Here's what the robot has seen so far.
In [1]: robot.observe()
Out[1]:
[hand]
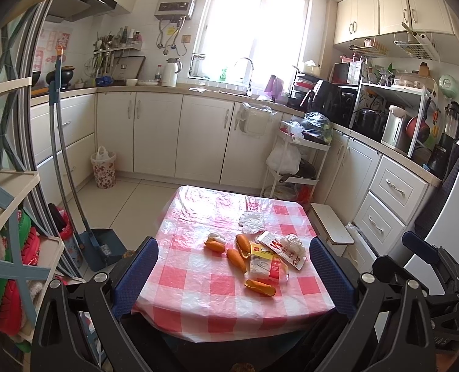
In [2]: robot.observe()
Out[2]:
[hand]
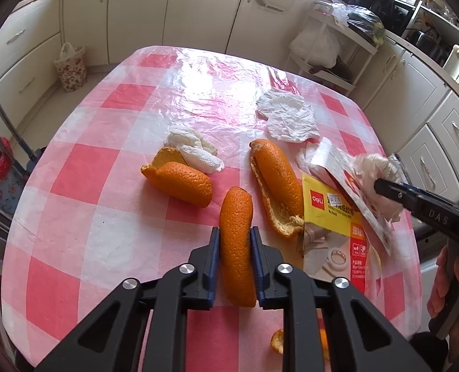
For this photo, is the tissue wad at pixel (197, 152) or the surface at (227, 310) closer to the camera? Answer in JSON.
{"answer": "surface at (227, 310)"}
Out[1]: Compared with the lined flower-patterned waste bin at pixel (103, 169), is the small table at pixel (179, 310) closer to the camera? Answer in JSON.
{"answer": true}
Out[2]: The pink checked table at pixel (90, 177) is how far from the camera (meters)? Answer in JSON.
{"answer_m": 0.126}
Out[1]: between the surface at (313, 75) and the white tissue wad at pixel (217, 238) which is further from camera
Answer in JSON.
{"answer": "surface at (313, 75)"}
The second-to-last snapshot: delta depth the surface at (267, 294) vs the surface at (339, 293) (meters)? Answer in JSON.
{"answer_m": 0.291}
